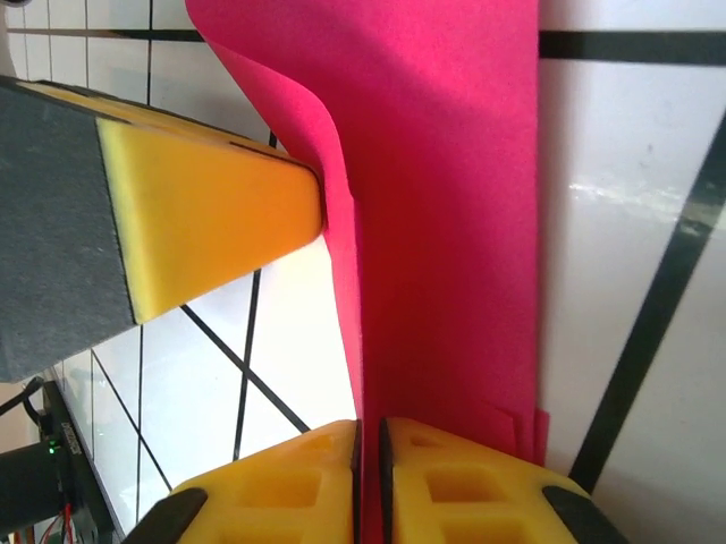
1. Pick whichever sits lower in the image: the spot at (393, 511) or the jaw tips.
The spot at (393, 511).
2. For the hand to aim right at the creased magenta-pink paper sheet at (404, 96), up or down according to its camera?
Up.
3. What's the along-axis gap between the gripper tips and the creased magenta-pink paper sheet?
Approx. 2.0 centimeters.
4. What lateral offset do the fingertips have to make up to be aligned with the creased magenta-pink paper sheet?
0.6 centimeters right.
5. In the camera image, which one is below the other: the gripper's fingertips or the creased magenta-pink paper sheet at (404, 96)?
The gripper's fingertips.
